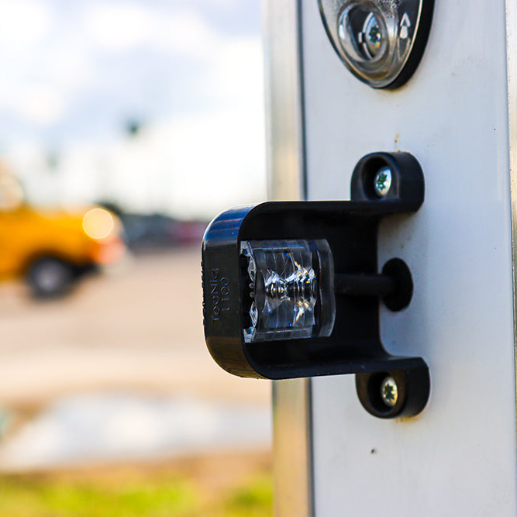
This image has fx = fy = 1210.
### Distance of the clear light lens near 289,289 from the lens? (in centimetres)
30.3 centimeters

### the depth at the point at 460,218? (in centimetres)
30.3 centimeters

### Range to the black plastic light housing near 343,287? (in centimetres)
31.4 centimeters

### distance camera the point at 491,160
(in centimetres)
29.4 centimeters

